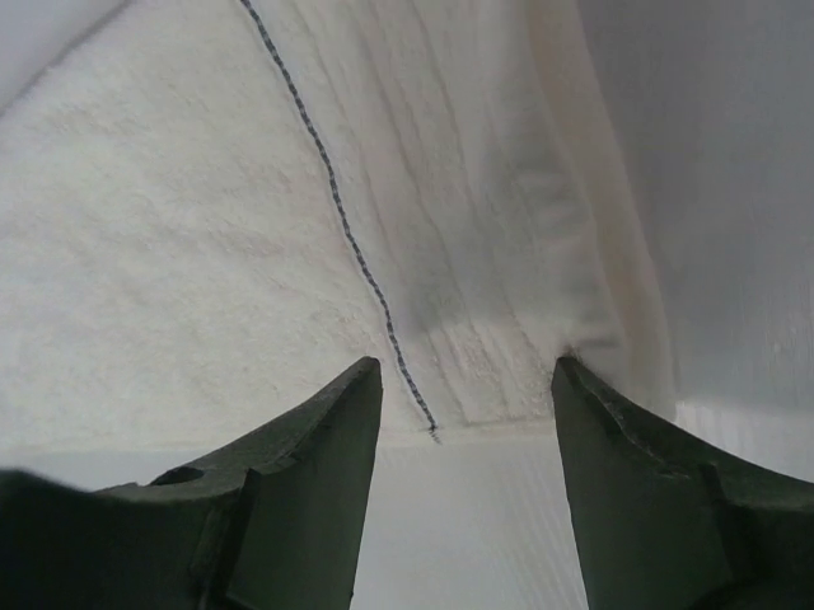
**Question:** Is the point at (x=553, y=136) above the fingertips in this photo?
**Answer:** Yes.

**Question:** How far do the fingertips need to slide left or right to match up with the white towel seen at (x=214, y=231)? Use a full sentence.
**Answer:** The left/right displacement of the white towel seen at (x=214, y=231) relative to the tool tip is 3.4 in to the left.

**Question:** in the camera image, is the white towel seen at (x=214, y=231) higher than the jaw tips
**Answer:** Yes.

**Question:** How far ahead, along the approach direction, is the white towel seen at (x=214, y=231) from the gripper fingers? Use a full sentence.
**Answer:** The gripper's remaining advance to be level with the white towel seen at (x=214, y=231) is 2.2 in.

